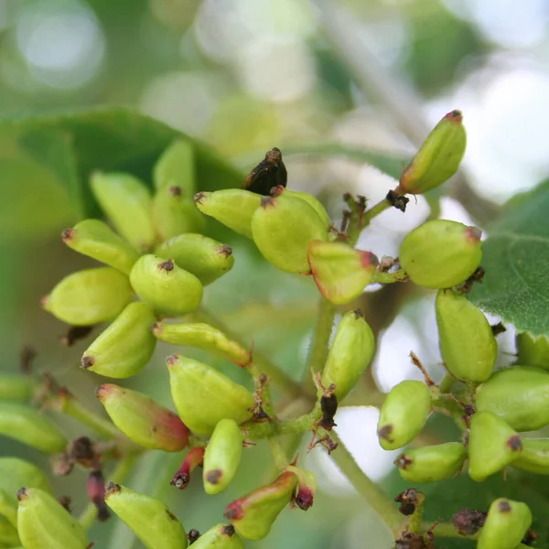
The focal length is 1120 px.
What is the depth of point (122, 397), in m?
0.091
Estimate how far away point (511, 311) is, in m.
0.093
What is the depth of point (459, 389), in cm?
9.3
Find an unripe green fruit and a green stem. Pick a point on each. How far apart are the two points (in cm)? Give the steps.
Unripe green fruit: at (201, 339), depth: about 9.1 cm
Green stem: at (257, 359), depth: about 10.3 cm
Difference across the image: about 0.5 cm
Depth difference = 10.3 - 9.1 = 1.2 cm
Total distance = sqrt(difference across the image^2 + depth difference^2) = sqrt(0.5^2 + 1.2^2) = 1.3 cm
